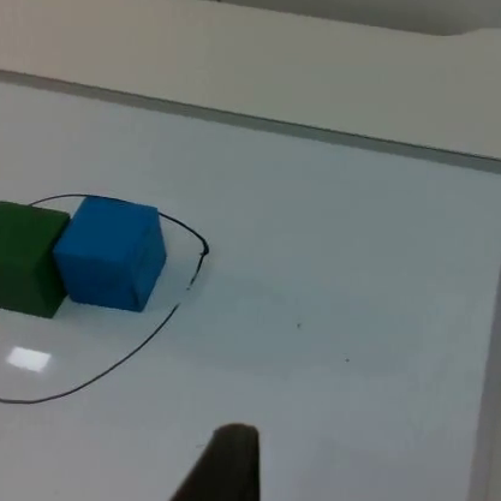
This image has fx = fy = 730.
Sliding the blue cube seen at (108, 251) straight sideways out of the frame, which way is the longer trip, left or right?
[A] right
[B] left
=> [A] right
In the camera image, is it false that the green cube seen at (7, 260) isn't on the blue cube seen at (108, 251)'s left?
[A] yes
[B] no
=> [A] yes
